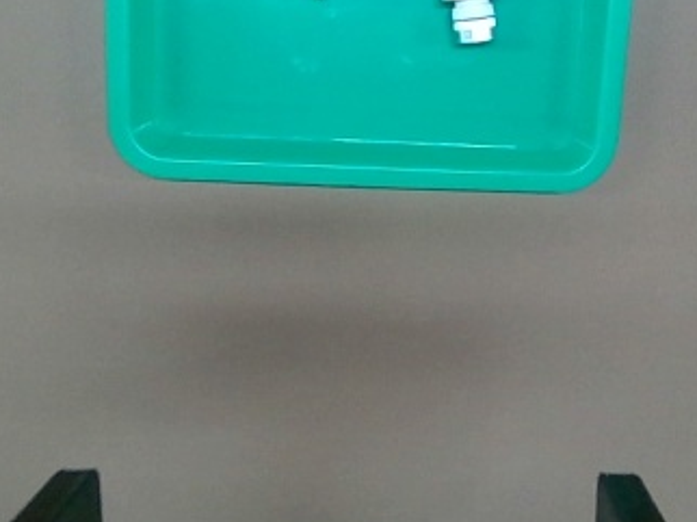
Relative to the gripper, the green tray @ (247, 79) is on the left.
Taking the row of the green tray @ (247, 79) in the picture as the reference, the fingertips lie below it.
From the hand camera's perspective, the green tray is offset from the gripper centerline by 9.1 centimeters up.
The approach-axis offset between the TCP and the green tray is 40.7 centimeters.
